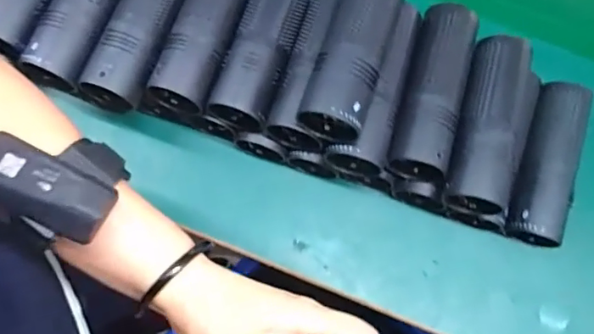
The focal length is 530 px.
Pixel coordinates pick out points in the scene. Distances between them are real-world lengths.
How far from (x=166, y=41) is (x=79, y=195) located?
0.851 feet

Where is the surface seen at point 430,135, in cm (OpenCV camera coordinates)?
(11.7, -2.8, 46.2)

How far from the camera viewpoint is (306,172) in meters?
0.550

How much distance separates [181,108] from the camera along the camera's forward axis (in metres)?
0.506

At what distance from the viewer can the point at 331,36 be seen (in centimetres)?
43.6

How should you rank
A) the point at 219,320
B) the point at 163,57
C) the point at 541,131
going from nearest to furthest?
1. the point at 219,320
2. the point at 163,57
3. the point at 541,131

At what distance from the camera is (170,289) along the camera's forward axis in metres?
0.311

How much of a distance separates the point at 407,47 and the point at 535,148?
0.165 m

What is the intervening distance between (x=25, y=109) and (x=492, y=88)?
382 mm

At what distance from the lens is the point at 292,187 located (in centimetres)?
55.3

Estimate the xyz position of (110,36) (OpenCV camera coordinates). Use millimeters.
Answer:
(-166, -117, 472)

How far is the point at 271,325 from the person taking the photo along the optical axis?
0.301 metres

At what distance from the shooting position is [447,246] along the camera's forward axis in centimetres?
54.0

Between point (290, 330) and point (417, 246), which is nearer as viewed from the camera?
point (290, 330)

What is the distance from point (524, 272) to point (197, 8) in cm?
41.8

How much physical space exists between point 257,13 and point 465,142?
22.2 centimetres

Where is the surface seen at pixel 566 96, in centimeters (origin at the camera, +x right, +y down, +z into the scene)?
(27.1, -7.1, 53.2)

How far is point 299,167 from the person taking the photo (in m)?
0.545

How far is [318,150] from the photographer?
1.647 feet

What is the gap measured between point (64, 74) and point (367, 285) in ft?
1.149

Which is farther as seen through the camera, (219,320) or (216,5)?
(216,5)

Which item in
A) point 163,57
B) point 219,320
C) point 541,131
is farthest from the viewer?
point 541,131

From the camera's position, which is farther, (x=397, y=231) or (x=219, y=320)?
(x=397, y=231)
